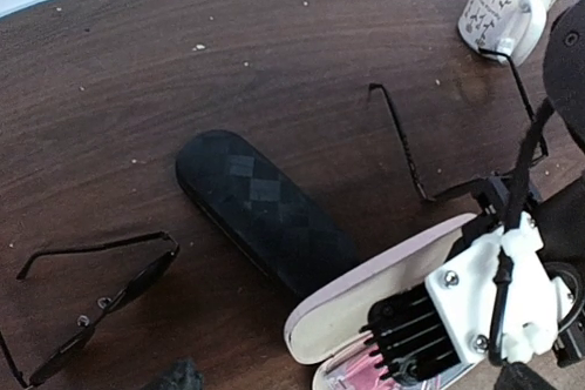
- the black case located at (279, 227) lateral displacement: Left: 46 mm.
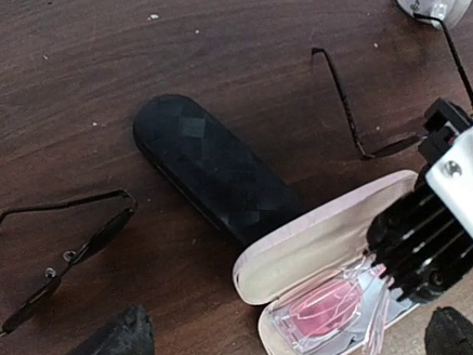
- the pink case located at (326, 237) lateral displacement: Right: 26 mm.
